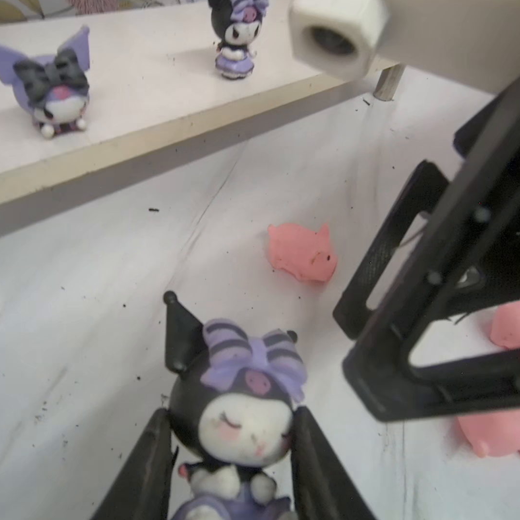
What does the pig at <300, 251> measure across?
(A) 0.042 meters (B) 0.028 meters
(A) 0.042 meters

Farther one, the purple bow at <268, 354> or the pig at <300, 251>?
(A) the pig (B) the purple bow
(A) the pig

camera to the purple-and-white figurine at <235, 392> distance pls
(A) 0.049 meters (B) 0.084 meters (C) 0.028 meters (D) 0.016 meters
(B) 0.084 meters

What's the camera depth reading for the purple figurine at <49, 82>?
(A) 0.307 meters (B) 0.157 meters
(B) 0.157 meters

